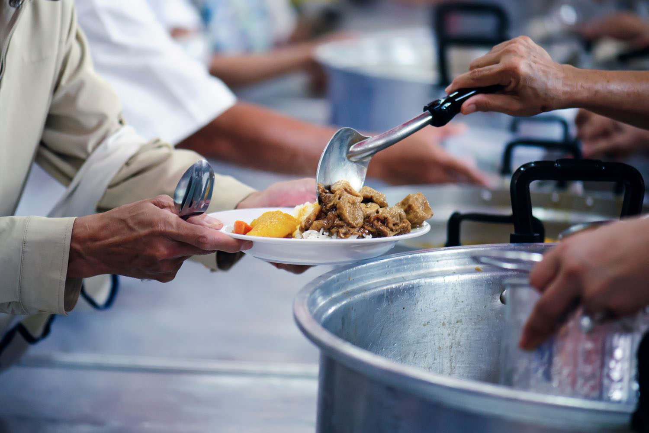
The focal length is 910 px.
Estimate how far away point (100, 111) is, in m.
1.27
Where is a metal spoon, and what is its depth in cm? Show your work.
Pixel: (363, 148)
Opposite edges: (315, 175), (498, 85)
Span in the image = sqrt((498 - 315)**2 + (175 - 85)**2) = 204 px
Actual span ~ 24.6 cm
Depth = focal length * actual span / span in the image = 910 * 24.6 / 204 = 109.7 cm
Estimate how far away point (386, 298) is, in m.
0.93
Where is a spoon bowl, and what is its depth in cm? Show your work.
Pixel: (194, 189)
Opposite edges: (183, 218), (206, 160)
Span in the image = sqrt((206 - 183)**2 + (218 - 160)**2) = 62 px
Actual span ~ 6.7 cm
Depth = focal length * actual span / span in the image = 910 * 6.7 / 62 = 98.3 cm
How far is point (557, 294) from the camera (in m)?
0.73
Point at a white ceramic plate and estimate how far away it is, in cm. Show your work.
Pixel: (309, 244)
Opposite edges: (221, 229), (428, 231)
Span in the image = sqrt((428 - 221)**2 + (231 - 229)**2) = 207 px
Actual span ~ 21.7 cm
Depth = focal length * actual span / span in the image = 910 * 21.7 / 207 = 95.4 cm
